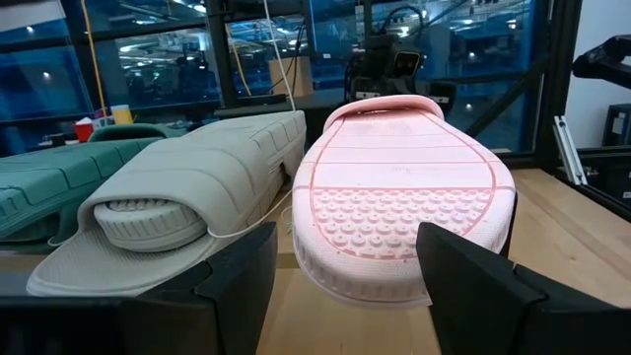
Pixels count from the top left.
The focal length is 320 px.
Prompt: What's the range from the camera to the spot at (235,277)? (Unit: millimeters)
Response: 66 mm

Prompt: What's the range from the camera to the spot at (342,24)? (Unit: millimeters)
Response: 1095 mm

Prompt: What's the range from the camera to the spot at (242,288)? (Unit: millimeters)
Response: 71 mm

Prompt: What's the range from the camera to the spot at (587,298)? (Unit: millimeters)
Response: 59 mm

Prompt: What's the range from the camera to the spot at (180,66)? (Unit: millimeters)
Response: 3381 mm

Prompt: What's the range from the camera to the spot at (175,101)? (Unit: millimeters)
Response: 3465 mm

